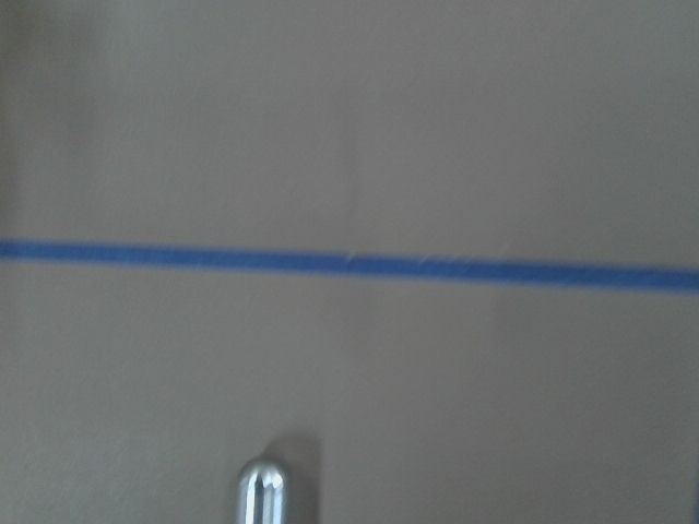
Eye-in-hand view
Question: How much distance separates the camera from the point at (636, 248), in cm? Leave out the unit.
Answer: 23.0

Question: What's the range from the camera to the point at (236, 402), in cm? Leave out the unit.
Answer: 25.8

Question: Find the depth of the point at (99, 367). Answer in cm. Leave out the unit.
Answer: 26.9

Question: Tell me the distance between the point at (636, 248) and the point at (331, 158). Answer in cm. Leave out the unit.
Answer: 14.7

Question: How far off is the point at (287, 168) from whoever took this picture, in cm? Leave out the unit.
Answer: 25.2

